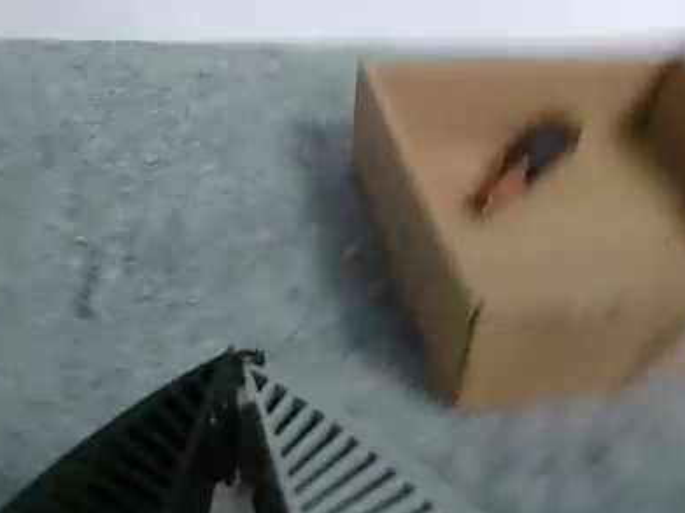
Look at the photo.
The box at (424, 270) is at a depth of 279 mm.
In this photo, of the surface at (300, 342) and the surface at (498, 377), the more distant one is the surface at (300, 342).
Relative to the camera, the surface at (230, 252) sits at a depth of 321 mm.
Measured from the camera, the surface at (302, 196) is 353 mm away.
